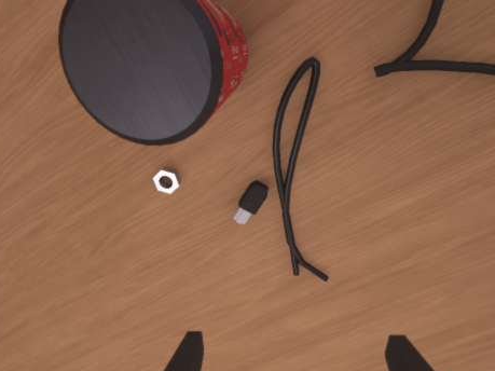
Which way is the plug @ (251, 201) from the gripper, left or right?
left
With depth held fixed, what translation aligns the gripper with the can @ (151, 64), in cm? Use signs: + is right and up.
(-5.6, 9.1)
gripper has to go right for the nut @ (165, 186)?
No
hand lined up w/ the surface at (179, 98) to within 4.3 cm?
No
